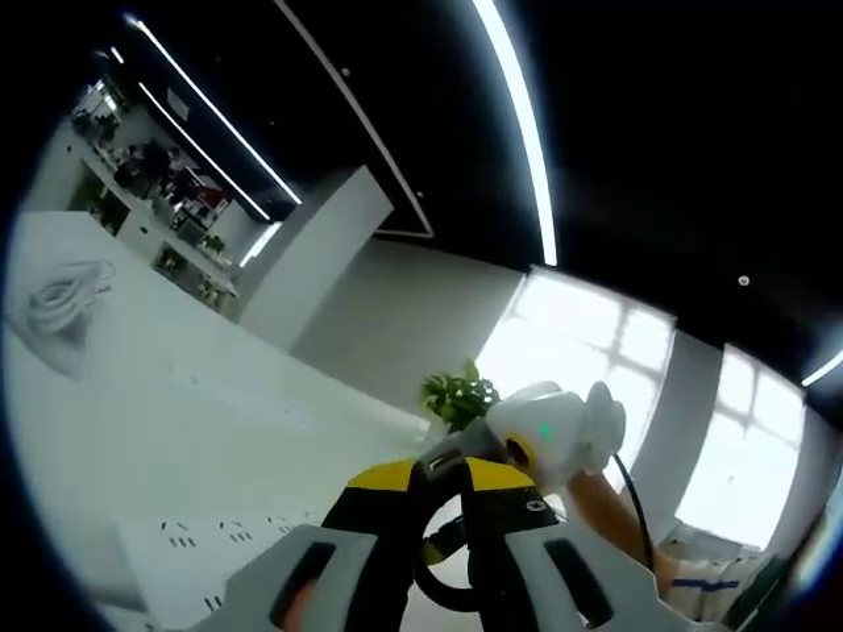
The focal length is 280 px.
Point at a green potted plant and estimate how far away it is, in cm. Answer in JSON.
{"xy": [457, 400], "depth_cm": 97.4}
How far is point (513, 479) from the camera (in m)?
0.089
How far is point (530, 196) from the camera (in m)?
2.132
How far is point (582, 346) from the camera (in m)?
2.347
